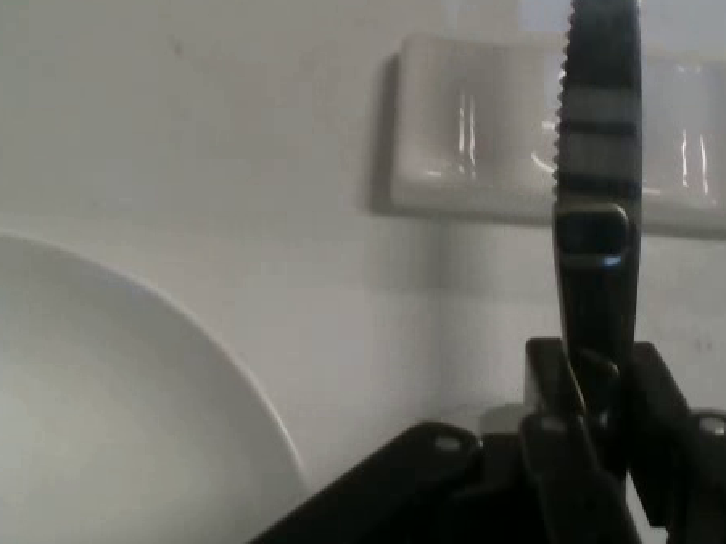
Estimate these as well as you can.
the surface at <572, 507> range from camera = 11.1cm
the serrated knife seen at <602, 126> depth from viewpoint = 16.6cm
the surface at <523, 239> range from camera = 26.1cm
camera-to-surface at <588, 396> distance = 16.9cm
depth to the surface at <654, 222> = 25.8cm
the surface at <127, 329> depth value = 23.4cm
